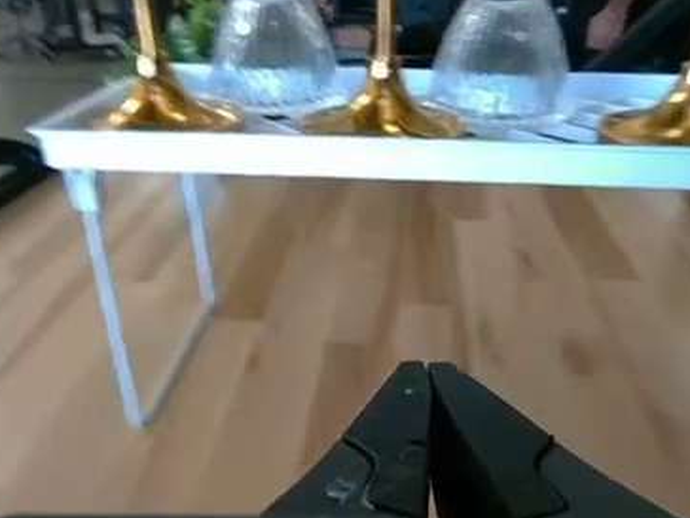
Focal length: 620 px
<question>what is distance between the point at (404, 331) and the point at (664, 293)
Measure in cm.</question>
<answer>18.6</answer>
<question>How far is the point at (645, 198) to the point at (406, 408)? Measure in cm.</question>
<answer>55.5</answer>
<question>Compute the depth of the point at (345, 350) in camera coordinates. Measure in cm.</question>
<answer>37.1</answer>
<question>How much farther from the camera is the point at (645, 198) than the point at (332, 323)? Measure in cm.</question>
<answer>16.5</answer>
